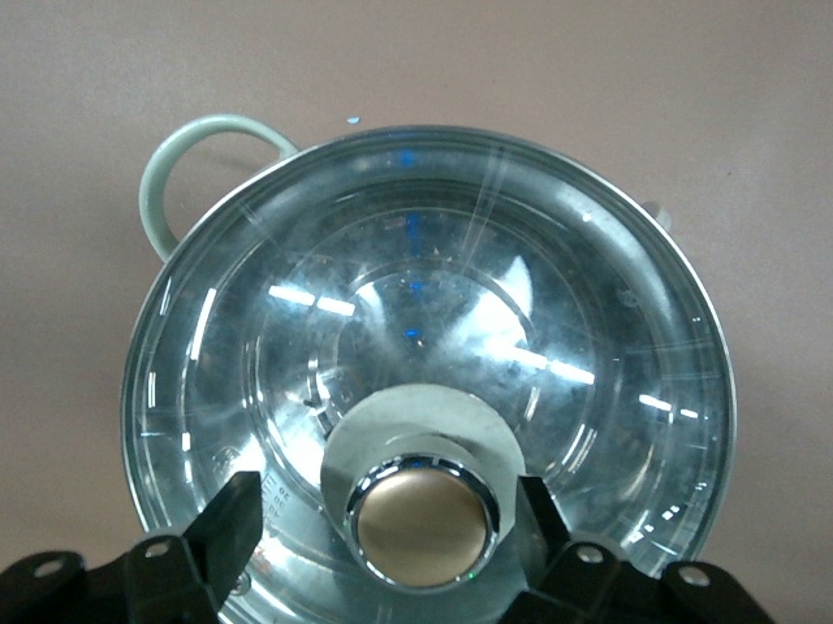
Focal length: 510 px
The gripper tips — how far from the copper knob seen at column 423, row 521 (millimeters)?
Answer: 28
